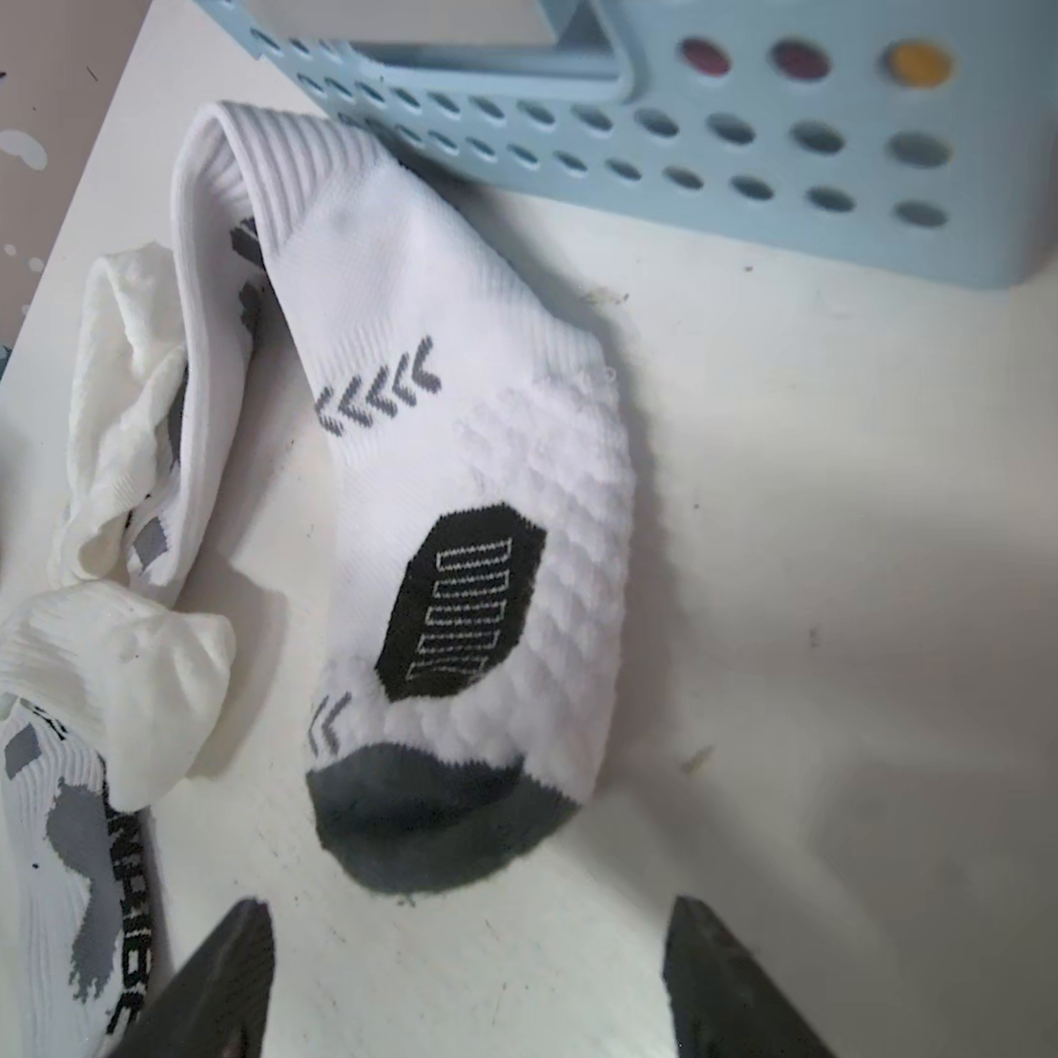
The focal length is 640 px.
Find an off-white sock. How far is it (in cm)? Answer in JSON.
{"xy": [463, 395], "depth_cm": 16.2}
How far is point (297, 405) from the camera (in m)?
0.223
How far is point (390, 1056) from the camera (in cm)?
15.7
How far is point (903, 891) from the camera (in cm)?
10.9
